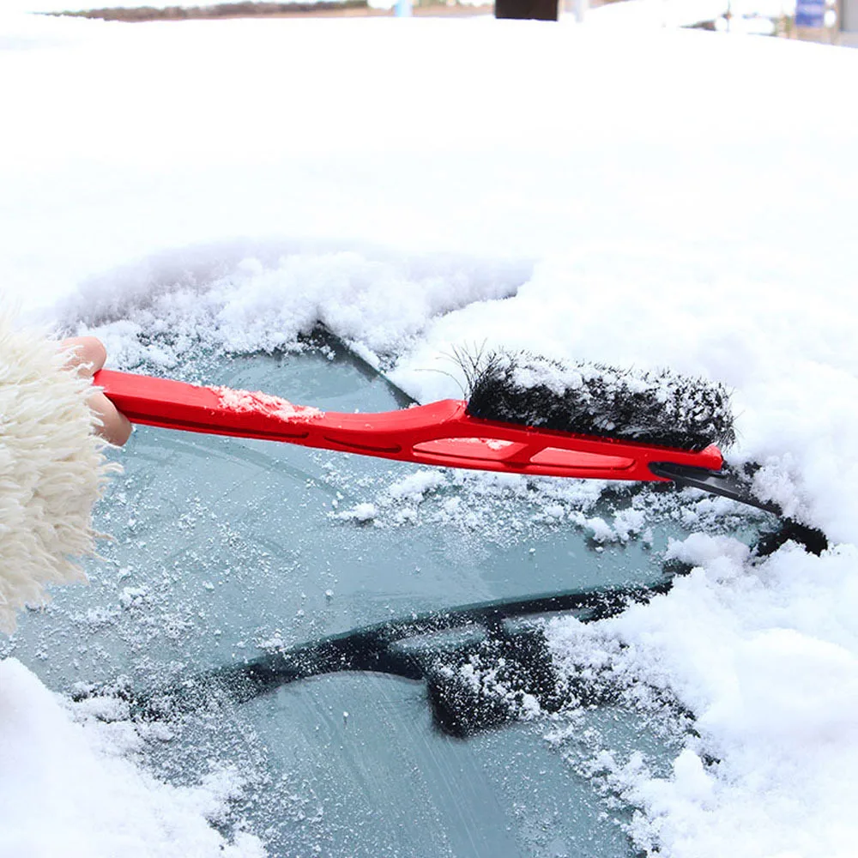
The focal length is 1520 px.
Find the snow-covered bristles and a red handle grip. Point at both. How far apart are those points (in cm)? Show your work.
Snow-covered bristles: pixel (600, 401), depth ≈ 74.5 cm
Red handle grip: pixel (394, 430), depth ≈ 75.8 cm
Gap in the image plane ≈ 10.2 cm
Depth gap = 75.8 - 74.5 = 1.3 cm
Straight-line distance = √(gap in the image plane² + depth gap²) = √(10.2² + 1.3²) = 10.3 cm
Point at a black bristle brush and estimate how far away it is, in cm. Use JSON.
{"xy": [490, 424], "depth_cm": 74.5}
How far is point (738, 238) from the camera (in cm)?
96.7
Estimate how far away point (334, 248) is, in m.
0.957
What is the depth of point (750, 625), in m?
0.735
